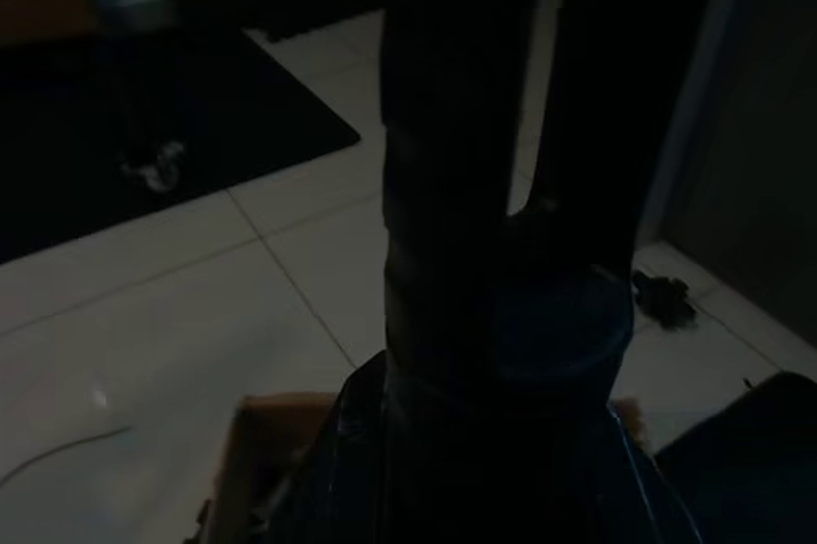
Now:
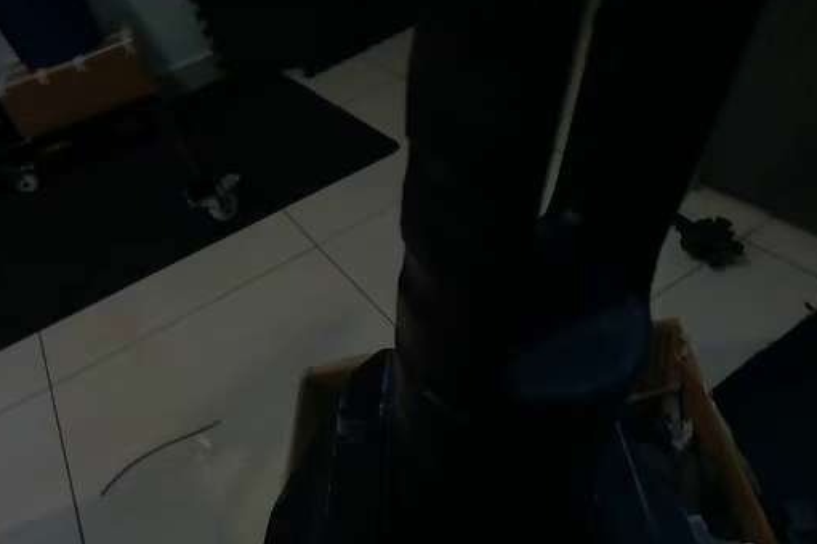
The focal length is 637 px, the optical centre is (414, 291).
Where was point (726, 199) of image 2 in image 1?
[683, 258]
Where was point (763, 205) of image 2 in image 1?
[718, 271]
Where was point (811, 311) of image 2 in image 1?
[749, 388]
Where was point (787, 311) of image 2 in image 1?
[728, 384]
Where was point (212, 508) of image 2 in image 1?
[114, 526]
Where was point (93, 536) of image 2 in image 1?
out of view
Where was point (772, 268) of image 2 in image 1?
[721, 338]
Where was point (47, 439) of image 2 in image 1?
out of view
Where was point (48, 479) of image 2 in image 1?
out of view
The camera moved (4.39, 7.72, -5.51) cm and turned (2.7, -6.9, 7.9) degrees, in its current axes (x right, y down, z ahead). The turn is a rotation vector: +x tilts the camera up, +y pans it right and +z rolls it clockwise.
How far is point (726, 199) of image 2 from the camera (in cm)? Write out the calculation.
Same point in image 1: (683, 258)
Lens distortion: small
With the camera's turn undone = (683, 258) rotated by (-2.7, 6.9, -7.9) degrees = (772, 243)
Shift in x = 772 - 726 = 46 px
Pixels from centre = 772 - 414 = 358 px
Depth = (focal length * move right - pixels from centre * move ahead) / shift = (637 * 4.39 - 358 * (-5.51)) / 46 = (2796.43 - (-1972.58)) / 46 = 4769.01 / 46 = 103.7 cm
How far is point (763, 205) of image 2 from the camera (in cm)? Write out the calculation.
Same point in image 1: (718, 271)
Lens distortion: small
With the camera's turn undone = (718, 271) rotated by (-2.7, 6.9, -7.9) degrees = (813, 251)
Shift in x = 813 - 763 = 50 px
Pixels from centre = 813 - 414 = 399 px
Depth = (focal length * move right - pixels from centre * move ahead) / shift = (637 * 4.39 - 399 * (-5.51)) / 50 = (2796.43 - (-2198.49)) / 50 = 4994.92 / 50 = 99.9 cm
